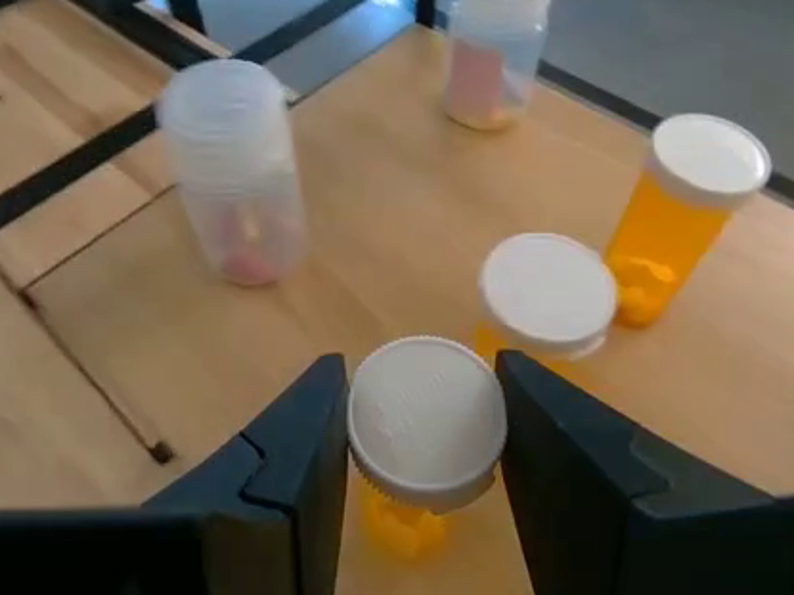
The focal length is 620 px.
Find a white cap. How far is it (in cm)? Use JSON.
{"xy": [427, 412], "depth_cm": 9.5}
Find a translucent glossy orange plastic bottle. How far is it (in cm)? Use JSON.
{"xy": [708, 159], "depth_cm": 14.0}
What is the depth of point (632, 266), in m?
0.171
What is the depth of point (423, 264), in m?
0.195
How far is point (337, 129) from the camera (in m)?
0.232
